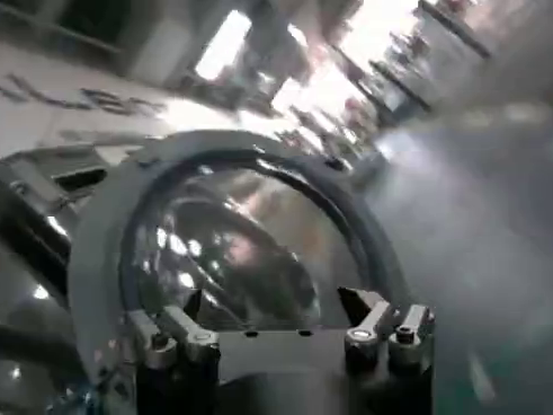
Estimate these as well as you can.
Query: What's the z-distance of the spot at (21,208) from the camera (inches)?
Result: 22.6 inches
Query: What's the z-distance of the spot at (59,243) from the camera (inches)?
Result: 22.1 inches
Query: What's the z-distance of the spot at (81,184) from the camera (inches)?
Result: 26.6 inches
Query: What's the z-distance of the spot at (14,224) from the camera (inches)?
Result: 22.1 inches
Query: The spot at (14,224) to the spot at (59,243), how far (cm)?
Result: 8.1 centimeters
